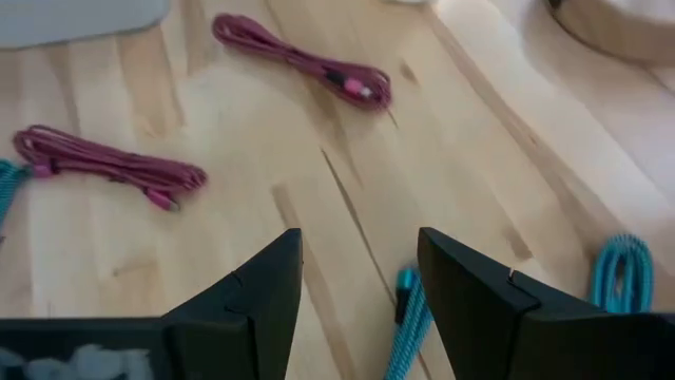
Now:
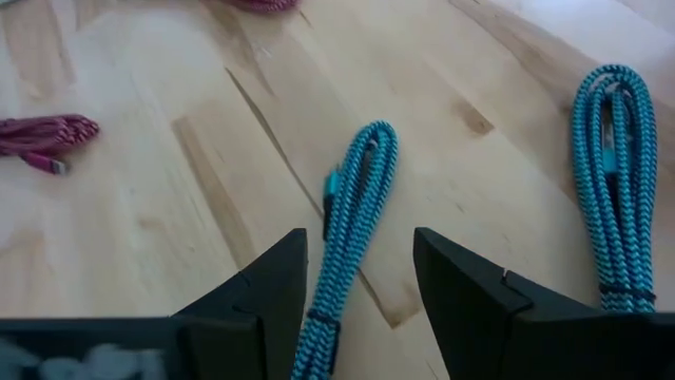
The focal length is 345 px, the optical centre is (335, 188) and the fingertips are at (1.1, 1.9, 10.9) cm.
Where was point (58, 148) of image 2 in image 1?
[174, 190]
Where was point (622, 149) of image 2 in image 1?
[627, 302]
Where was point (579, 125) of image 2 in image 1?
[598, 273]
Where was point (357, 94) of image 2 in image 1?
[429, 199]
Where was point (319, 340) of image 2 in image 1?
out of view
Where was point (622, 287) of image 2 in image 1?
out of view
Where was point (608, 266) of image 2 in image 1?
out of view
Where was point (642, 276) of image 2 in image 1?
out of view
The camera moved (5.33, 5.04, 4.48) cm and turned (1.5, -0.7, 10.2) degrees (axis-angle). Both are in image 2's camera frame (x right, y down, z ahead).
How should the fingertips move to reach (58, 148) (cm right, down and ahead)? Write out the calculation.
Same point in image 1: (174, 190)
Lens distortion: small
Corrected for the turn = (174, 190) rotated by (-1.5, 0.7, -10.2) degrees = (183, 227)
Disparity in x = 183 − 58 = 125 px
Pixels from centre = 183 − 335 = -152 px
Depth = (focal length × move right − pixels from centre × move ahead) / disparity = (345 × 5.33 − (-152) × 4.48) / 125 = (1838.85 − (-680.96)) / 125 = 2519.81 / 125 = 20.2 cm
Right of the camera ≈ -16.5 cm
Down from the camera ≈ -2.4 cm
From the fingertips = (right, down, depth) − fingertips = (-16.5, -2.4, 20.2) − (1.1, 1.9, 10.9) = (-17.6, -4.3, 9.3) cm
Between the fingers? no
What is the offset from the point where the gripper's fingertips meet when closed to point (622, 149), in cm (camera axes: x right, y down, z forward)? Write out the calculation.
Same point in image 1: (627, 302)
Lens distortion: small
Corrected for the turn = (627, 302) rotated by (-1.5, 0.7, -10.2) degrees = (653, 258)
Disparity in y = 258 − 149 = 109 px
Pixels from centre = 258 − 188 = 70 px
Depth = (focal length × move down − pixels from centre × move ahead) / disparity = (345 × 5.04 − 70 × 4.48) / 109 = (1738.8 − 313.6) / 109 = 1425.2 / 109 = 13.1 cm
Right of the camera ≈ 11.1 cm
Down from the camera ≈ -1.5 cm
From the fingertips = (right, down, depth) − fingertips = (11.1, -1.5, 13.1) − (1.1, 1.9, 10.9) = (10.0, -3.4, 2.2) cm
Between the fingers? no
